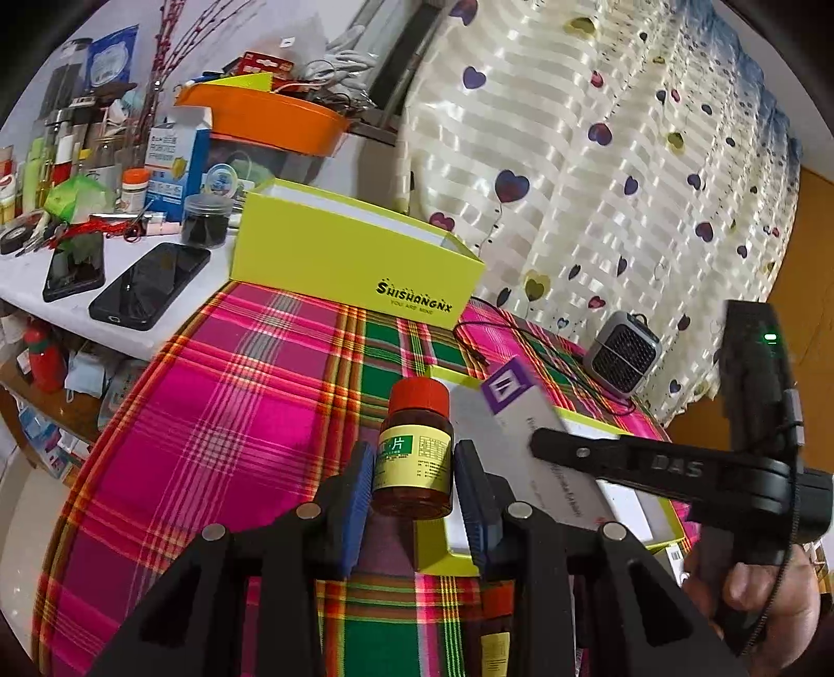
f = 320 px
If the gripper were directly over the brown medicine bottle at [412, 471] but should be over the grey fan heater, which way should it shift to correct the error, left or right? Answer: right
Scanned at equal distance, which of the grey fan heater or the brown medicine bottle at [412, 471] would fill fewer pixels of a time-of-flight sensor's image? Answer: the brown medicine bottle
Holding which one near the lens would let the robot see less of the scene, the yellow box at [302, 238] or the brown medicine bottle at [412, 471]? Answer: the yellow box
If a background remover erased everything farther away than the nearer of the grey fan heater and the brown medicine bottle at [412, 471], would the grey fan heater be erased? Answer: yes
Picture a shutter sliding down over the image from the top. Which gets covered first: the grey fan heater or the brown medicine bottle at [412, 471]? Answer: the grey fan heater
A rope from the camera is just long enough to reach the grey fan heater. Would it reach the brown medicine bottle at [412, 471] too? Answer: yes
